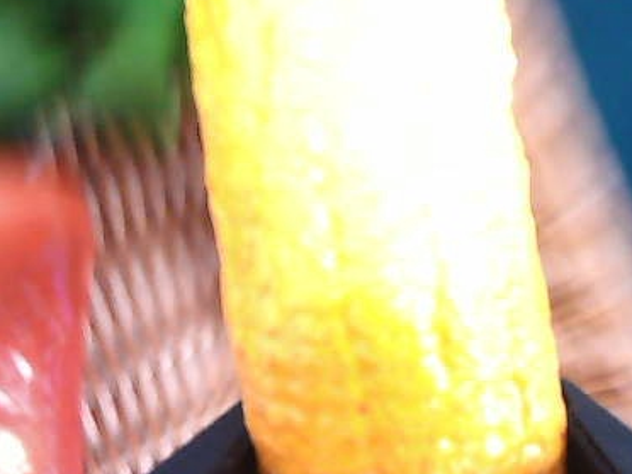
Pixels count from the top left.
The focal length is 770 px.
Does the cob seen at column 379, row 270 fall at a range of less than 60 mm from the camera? No.
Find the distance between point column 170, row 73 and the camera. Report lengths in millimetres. Approx. 196 mm.
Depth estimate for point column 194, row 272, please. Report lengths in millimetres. Approx. 213 mm.
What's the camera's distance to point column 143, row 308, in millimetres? Approx. 210 mm.
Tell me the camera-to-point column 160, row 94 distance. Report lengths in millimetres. Approx. 198 mm.
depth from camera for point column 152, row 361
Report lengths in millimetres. Approx. 211 mm.
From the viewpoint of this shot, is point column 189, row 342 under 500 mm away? Yes.
